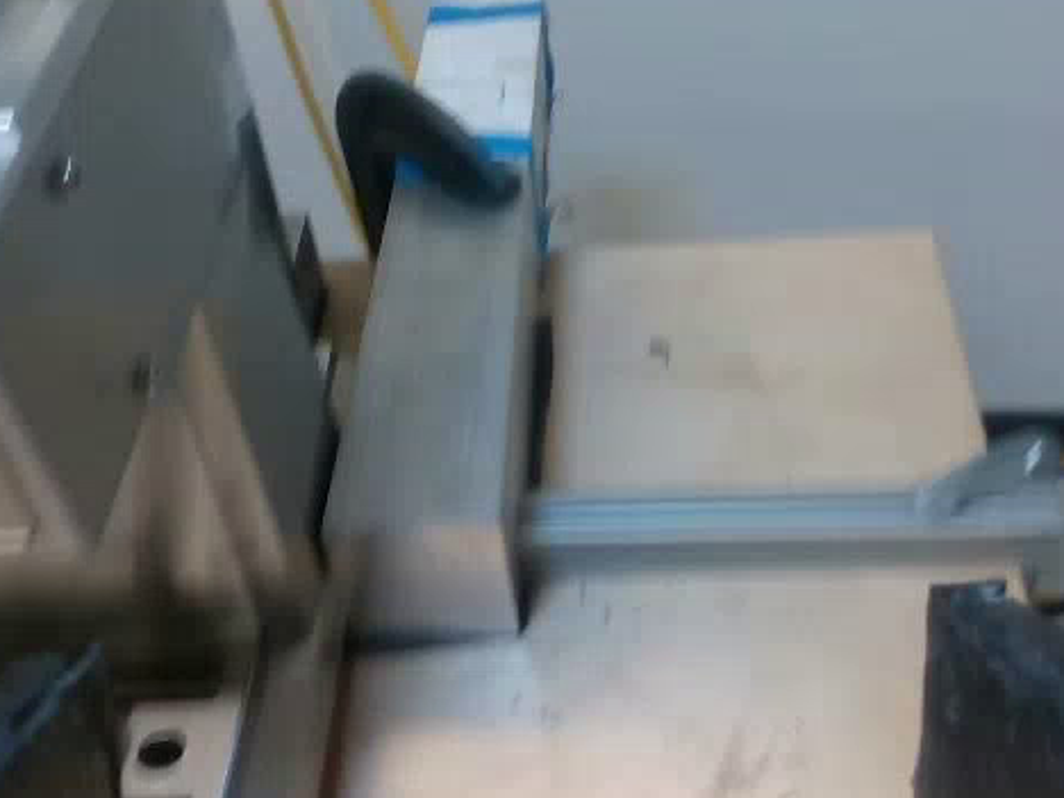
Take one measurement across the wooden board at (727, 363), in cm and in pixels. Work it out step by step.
Actual size ≈ 21.5 cm
Endpoints: (554, 365), (966, 361)
Size in pixels = √((966 − 554)² + (365 − 361)²) = 412 px
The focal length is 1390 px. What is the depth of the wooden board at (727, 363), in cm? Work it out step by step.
Distance = focal length × actual size ÷ size in pixels = 1390 × 21.5 ÷ 412 = 72.5 cm
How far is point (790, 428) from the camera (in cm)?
70.5
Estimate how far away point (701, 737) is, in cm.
57.8
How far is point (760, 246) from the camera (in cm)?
81.9
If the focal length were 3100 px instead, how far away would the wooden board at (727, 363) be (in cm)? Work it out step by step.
Distance = focal length × actual size ÷ size in pixels = 3100 × 21.5 ÷ 412 = 161.8 cm
